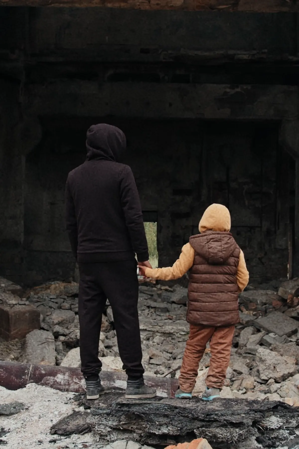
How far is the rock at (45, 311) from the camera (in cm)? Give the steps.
Edge pixels: (37, 306), (50, 314)
True size: about 26.6 cm
Apparent size = sqrt((50 - 37)^2 + (314 - 306)^2) = 15 px
Focal length: about 500 px
Depth = focal length * true size / apparent size = 500 * 26.6 / 15 = 886.7 cm
